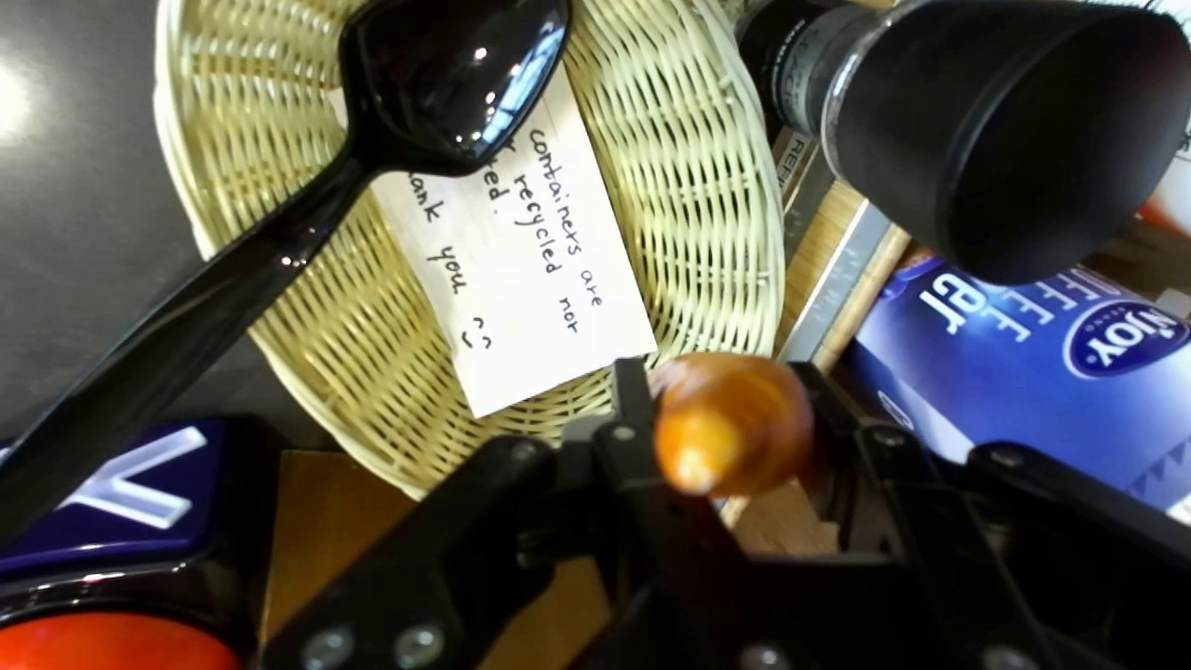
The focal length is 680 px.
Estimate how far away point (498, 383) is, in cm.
27.8
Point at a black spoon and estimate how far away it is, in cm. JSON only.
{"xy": [455, 73], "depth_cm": 21.0}
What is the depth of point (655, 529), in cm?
9.4
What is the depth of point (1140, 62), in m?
0.134
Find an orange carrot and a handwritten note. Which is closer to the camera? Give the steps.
Orange carrot: at (735, 422), depth ≈ 11.8 cm
Handwritten note: at (557, 278), depth ≈ 26.3 cm
Comparison: 11.8 < 26.3
Closer: orange carrot
